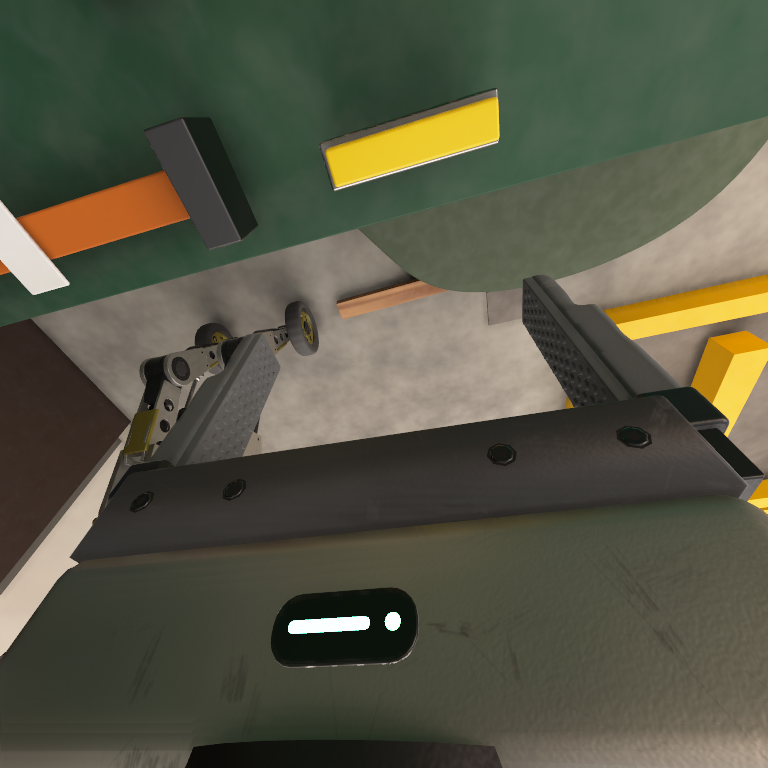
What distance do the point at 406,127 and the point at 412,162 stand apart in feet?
0.062

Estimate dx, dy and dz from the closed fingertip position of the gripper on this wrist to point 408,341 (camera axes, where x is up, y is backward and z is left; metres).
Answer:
(0.159, -1.338, -0.103)

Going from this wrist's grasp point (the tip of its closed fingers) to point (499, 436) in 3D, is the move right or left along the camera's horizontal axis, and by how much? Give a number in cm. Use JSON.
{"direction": "right", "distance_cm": 1.8}

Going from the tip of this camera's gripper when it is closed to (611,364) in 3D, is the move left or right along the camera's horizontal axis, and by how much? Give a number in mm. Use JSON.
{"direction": "right", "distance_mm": 54}

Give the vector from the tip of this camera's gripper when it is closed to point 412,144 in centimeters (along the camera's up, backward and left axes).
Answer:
(12.7, -6.8, -1.5)

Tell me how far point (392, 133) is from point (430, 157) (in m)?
0.028

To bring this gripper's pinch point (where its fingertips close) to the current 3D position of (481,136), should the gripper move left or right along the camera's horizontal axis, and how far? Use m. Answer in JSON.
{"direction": "right", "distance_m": 0.059}

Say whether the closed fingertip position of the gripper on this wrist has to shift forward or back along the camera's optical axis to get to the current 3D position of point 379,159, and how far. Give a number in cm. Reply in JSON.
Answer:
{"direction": "forward", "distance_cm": 7.2}

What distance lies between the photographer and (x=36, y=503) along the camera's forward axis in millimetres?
1285

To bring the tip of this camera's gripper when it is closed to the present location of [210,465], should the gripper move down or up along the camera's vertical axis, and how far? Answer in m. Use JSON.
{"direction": "down", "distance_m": 0.042}

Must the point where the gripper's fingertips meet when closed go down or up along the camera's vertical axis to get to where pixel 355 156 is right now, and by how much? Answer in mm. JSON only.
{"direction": "up", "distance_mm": 122}

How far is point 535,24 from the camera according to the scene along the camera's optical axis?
25.2 cm

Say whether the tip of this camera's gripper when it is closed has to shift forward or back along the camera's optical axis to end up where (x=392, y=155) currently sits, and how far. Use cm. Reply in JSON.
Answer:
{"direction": "forward", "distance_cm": 7.1}

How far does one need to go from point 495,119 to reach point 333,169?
0.105 meters

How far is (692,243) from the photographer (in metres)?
1.256

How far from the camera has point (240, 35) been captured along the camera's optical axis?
0.253 metres

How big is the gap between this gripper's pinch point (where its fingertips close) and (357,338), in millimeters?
1341

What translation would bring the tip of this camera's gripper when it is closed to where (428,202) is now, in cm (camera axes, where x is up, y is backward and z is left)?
(14.5, -17.2, -3.9)

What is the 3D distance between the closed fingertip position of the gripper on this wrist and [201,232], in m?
0.205

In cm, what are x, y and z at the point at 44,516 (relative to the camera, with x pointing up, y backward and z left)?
(-50.1, -130.1, 128.3)
